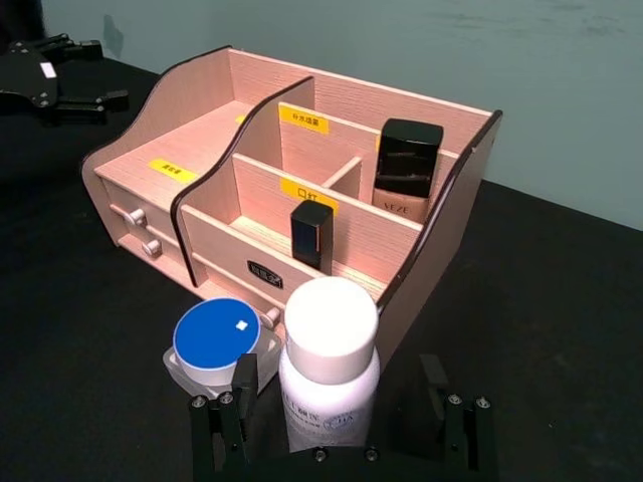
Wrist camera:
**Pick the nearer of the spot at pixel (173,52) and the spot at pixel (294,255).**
spot at pixel (294,255)

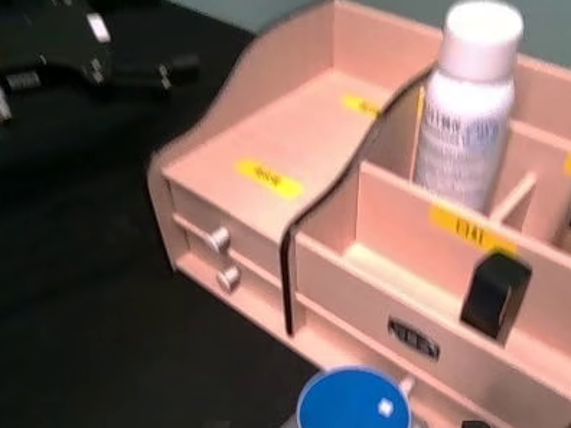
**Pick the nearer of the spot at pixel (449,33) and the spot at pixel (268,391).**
spot at pixel (449,33)

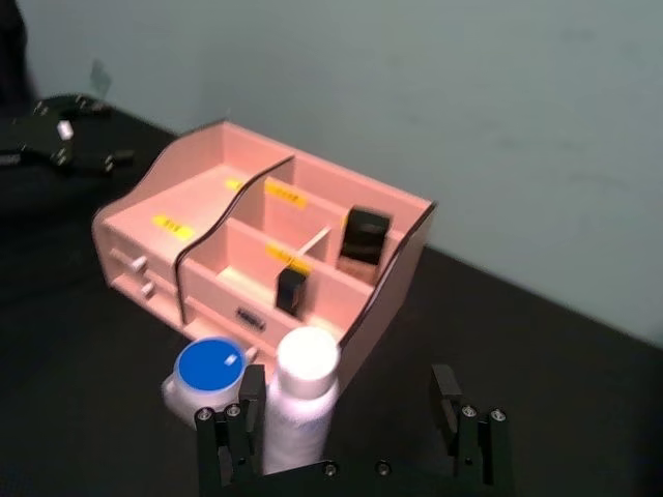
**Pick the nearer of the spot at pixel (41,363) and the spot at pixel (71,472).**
spot at pixel (71,472)

